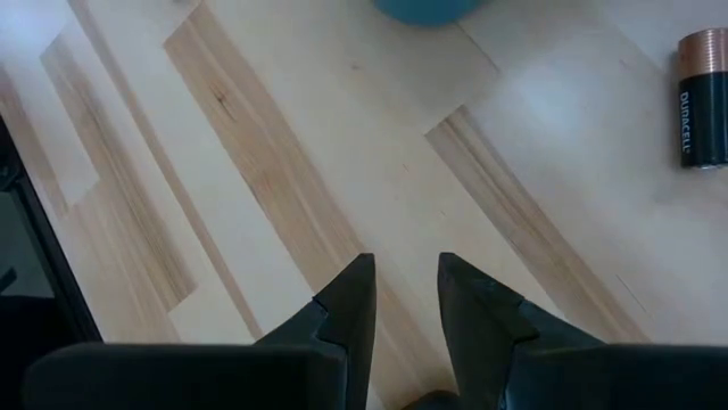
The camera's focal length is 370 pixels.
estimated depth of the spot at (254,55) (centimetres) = 20.5
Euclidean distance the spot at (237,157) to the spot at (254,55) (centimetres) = 5.8
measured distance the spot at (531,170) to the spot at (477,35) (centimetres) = 6.6
